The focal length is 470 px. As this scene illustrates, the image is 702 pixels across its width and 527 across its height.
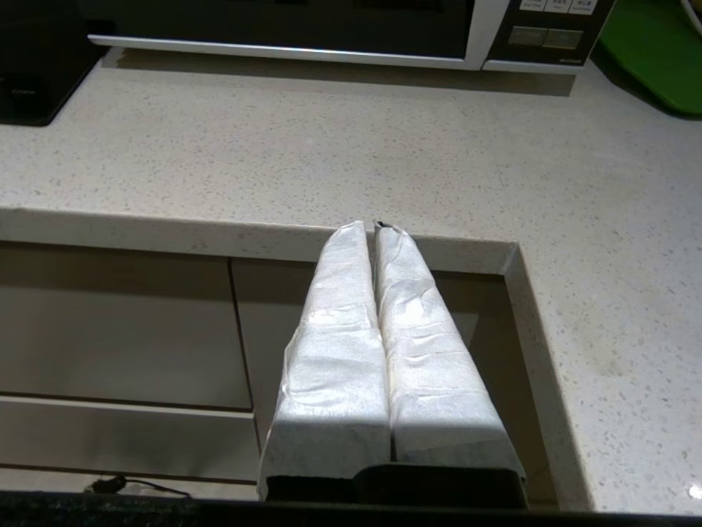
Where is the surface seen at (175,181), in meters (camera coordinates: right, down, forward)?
(-0.137, -0.063, 0.359)

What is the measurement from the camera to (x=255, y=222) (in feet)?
1.122

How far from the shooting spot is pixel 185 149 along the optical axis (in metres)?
0.384

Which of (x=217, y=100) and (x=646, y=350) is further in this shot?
(x=217, y=100)

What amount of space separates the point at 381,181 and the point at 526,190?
0.378ft

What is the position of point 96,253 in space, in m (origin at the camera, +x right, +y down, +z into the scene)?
(-0.218, -0.008, 0.387)

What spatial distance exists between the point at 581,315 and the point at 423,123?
21.1 centimetres

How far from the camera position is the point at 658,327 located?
305mm

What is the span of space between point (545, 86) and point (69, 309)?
532 mm

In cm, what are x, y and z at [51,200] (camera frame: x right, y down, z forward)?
(-22.6, -4.7, 33.9)

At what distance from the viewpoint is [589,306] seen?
31.3cm

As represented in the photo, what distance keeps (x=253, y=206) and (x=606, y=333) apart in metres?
0.252

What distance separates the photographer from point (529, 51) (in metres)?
0.467

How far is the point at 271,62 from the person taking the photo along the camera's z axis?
1.569ft

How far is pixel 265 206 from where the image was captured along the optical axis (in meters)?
0.349

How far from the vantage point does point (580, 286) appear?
1.059 feet

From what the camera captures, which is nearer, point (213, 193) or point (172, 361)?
point (213, 193)

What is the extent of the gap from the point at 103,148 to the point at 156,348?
0.245 meters

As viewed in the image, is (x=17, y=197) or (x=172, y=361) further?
(x=172, y=361)

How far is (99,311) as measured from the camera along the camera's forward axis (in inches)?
18.50

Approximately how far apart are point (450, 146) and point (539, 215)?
0.309 feet
